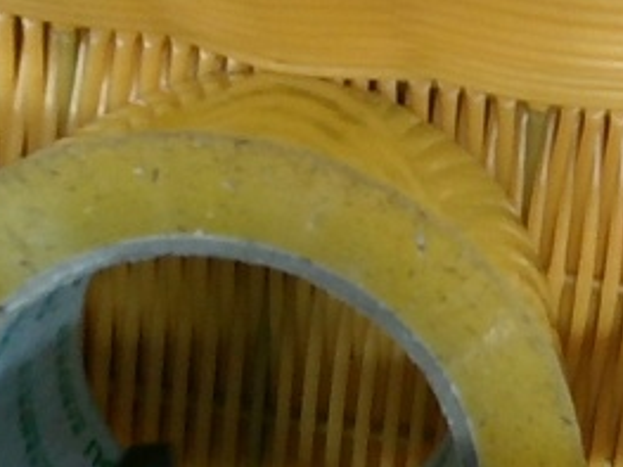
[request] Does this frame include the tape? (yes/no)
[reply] yes
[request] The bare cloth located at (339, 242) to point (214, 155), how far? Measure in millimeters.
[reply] The camera can't see the bare cloth from here.
